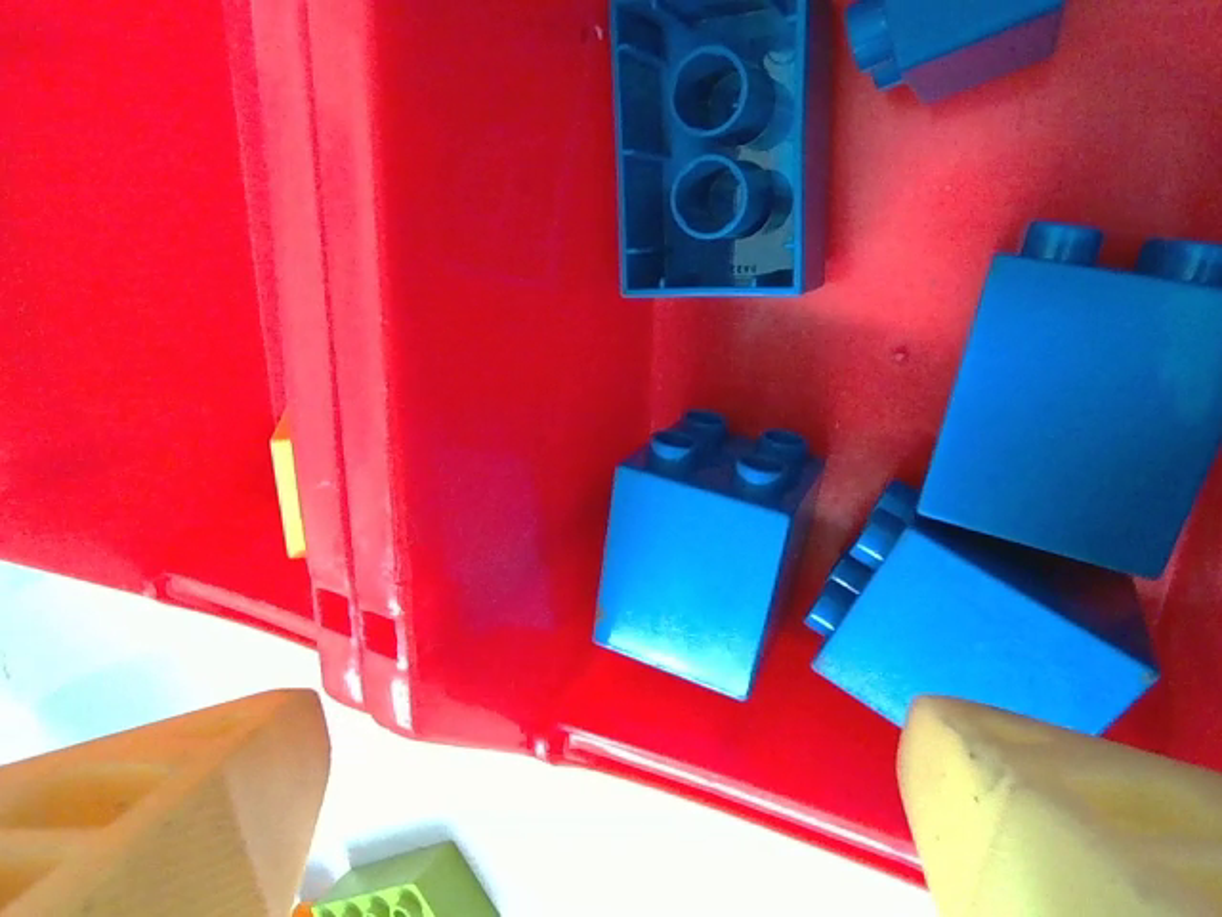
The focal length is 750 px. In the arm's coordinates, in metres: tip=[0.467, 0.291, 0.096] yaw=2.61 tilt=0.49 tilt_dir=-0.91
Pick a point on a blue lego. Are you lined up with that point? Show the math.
Blue lego: pixel (707, 530)
Spot straight below the gripper: (723, 593)
Gap right in the image ~ -0.004 m
Gap up in the image ~ 0.010 m
Image right, in the arm's axes = (cos(yaw), sin(yaw)) = (cos(2.61), sin(2.61)) = (-0.862, 0.507)
Image up, in the arm's axes = (-sin(yaw), cos(yaw)) = (-0.507, -0.862)
Move = gap right * image right + gap up * image up = -0.004 * (-0.862, 0.507) + 0.010 * (-0.507, -0.862) = (-0.002, -0.011) m
New position = tip + move = (0.467, 0.291) + (-0.002, -0.011) = (0.465, 0.280) m
Distance to move = sqrt((-0.002)**2 + (-0.011)**2) = 0.011 m
Lined up (within 0.02 m)? 0.011 < 0.02, so yes
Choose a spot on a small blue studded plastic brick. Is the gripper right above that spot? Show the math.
Small blue studded plastic brick: pixel (940, 48)
Spot straight below the gripper: (723, 593)
Gap right in the image ~ 0.024 m
Gap up in the image ~ 0.084 m
Image right, in the arm's axes = (cos(yaw), sin(yaw)) = (cos(2.61), sin(2.61)) = (-0.862, 0.507)
Image up, in the arm's axes = (-sin(yaw), cos(yaw)) = (-0.507, -0.862)
Move = gap right * image right + gap up * image up = 0.024 * (-0.862, 0.507) + 0.084 * (-0.507, -0.862) = (-0.063, -0.060) m
New position = tip + move = (0.467, 0.291) + (-0.063, -0.060) = (0.404, 0.231) m
Distance to move = sqrt((-0.063)**2 + (-0.060)**2) = 0.087 m
Lined up (within 0.02 m)? 0.087 >= 0.02, so no
